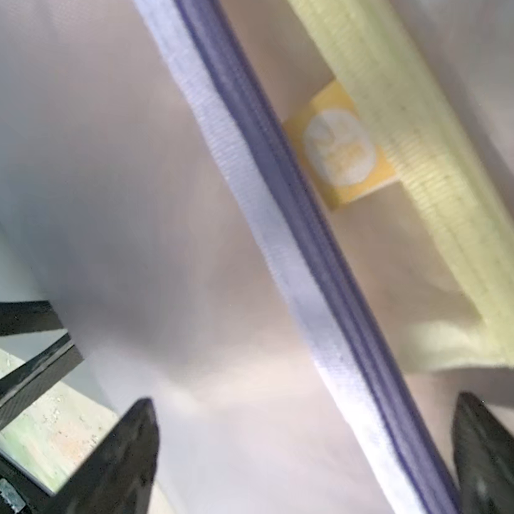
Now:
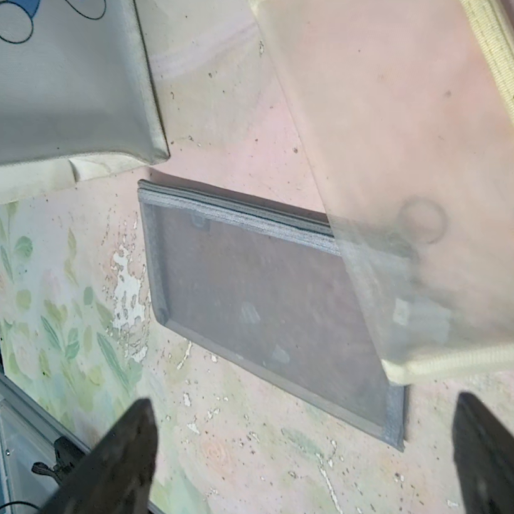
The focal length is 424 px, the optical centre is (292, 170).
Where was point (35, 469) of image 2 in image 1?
out of view
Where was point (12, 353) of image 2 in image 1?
out of view
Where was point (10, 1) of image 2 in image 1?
out of view
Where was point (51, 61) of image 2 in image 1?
out of view
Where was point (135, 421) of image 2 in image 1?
on the gripper
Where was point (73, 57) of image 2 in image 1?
out of view
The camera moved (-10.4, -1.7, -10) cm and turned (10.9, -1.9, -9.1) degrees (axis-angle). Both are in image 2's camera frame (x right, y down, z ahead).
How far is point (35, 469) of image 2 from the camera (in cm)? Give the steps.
In image 1: out of view, so can't triangulate
Depth by eye: about 52.9 cm
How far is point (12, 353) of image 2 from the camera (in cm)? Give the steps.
In image 1: out of view, so can't triangulate
Depth by eye: about 57.8 cm
